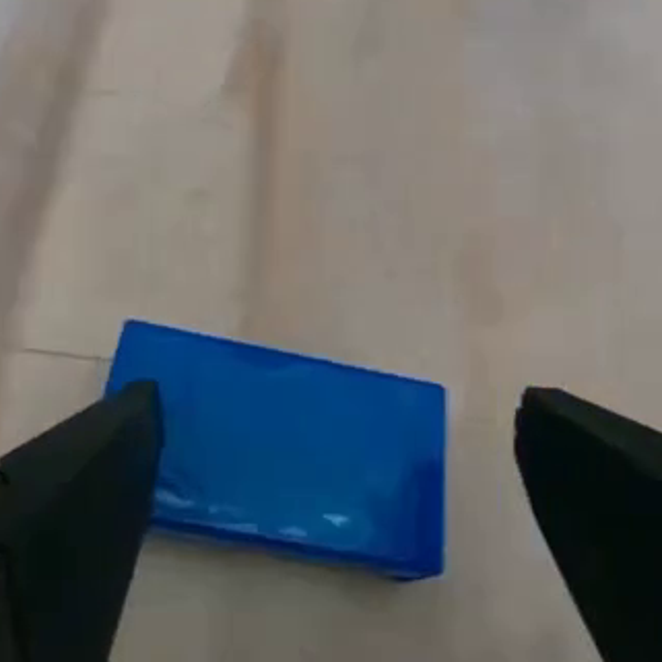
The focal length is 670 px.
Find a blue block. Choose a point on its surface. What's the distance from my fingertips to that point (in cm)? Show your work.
Where the fingertips would meet: pixel (334, 407), depth ≈ 10.9 cm
Blue block: pixel (304, 436), depth ≈ 10.6 cm
Forward = object depth − fingertip depth = 10.6 − 10.9 = -0.3 cm
Right of the fingertips ≈ -0.5 cm
Down from the fingertips ≈ 0.4 cm
Distance = √(forward² + right² + down²) = √((-0.3)² + (-0.5)² + 0.4²) = 0.7 cm
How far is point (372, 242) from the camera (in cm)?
14.1
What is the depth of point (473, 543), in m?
0.119
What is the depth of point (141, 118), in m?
0.143
